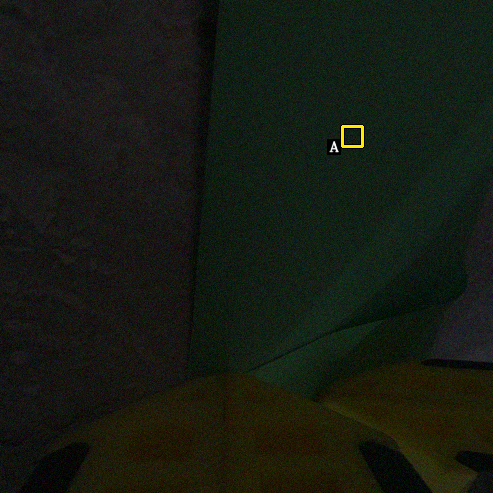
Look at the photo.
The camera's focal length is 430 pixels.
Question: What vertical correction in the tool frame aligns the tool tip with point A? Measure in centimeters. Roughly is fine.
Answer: up 5

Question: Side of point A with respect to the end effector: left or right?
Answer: right

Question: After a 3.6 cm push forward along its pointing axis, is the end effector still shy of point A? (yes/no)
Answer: no

